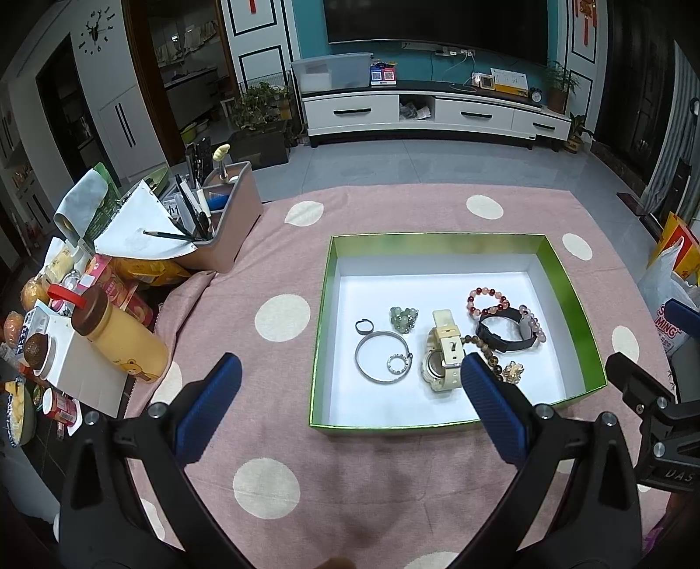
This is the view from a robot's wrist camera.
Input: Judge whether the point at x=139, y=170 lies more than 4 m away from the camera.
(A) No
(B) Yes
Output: (A) No
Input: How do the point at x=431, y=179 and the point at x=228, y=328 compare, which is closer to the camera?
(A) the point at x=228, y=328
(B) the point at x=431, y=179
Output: (A) the point at x=228, y=328
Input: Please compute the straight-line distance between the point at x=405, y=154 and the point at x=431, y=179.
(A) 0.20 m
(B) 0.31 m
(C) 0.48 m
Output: (B) 0.31 m
